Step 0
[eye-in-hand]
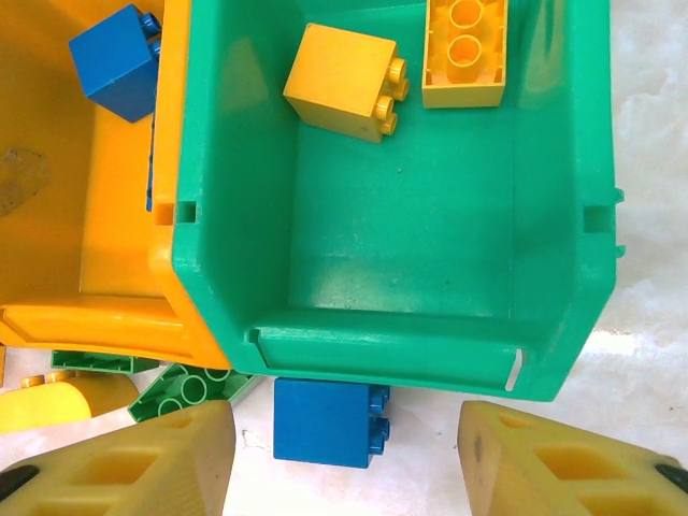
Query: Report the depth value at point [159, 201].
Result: It's about 13.2 cm away.
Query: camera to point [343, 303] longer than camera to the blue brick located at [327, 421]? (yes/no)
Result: Yes
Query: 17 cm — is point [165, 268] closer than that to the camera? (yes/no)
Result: Yes
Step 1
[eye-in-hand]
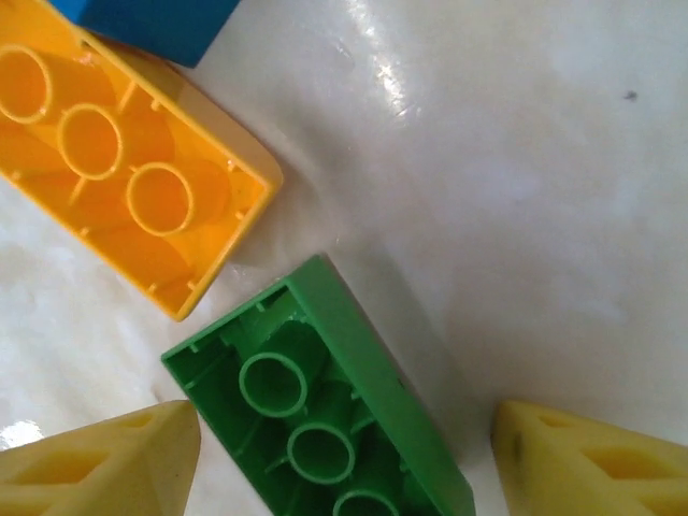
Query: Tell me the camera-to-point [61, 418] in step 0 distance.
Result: Close to 19.2 cm.
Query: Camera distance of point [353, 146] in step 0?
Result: Close to 19.6 cm.
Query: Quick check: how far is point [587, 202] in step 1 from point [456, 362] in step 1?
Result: I'd say 4.2 cm.
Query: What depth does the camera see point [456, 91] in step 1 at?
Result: Somewhere near 7.9 cm.
